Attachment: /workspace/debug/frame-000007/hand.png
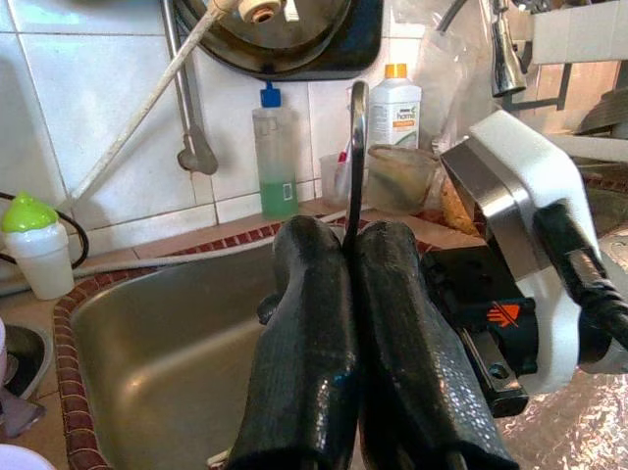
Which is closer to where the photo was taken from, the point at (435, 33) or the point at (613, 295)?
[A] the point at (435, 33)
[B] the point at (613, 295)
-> [B]
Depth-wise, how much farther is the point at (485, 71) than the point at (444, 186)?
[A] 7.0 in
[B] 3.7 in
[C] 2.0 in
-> [A]
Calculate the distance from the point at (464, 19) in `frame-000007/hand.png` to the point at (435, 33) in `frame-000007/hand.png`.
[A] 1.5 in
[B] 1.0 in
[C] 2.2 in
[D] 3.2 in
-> [C]
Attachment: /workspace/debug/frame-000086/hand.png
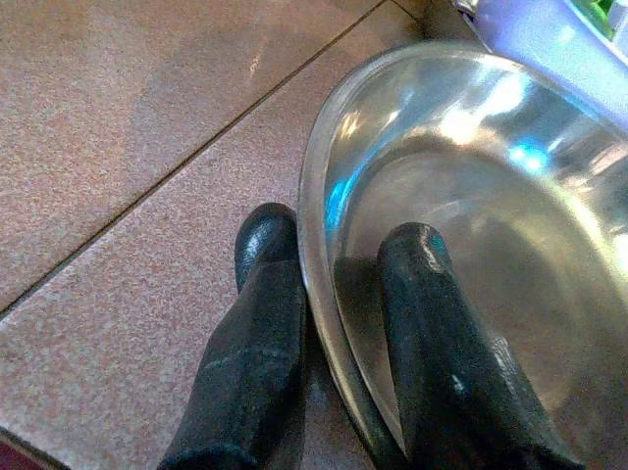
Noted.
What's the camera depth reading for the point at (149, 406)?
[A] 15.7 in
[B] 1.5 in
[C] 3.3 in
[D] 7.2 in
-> [C]
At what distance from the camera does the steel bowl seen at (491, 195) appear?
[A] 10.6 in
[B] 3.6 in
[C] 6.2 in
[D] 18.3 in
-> [C]
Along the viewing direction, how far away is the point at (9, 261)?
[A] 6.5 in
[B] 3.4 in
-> [B]
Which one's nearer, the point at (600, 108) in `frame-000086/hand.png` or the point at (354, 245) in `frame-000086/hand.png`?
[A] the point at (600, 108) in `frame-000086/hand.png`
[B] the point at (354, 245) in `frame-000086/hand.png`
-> [B]
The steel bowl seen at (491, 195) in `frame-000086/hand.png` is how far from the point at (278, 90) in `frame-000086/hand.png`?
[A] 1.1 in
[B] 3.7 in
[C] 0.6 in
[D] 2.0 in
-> [B]
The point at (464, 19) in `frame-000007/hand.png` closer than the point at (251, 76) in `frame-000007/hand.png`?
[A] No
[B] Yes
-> [A]
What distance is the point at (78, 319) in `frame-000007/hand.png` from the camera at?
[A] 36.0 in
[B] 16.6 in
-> [B]
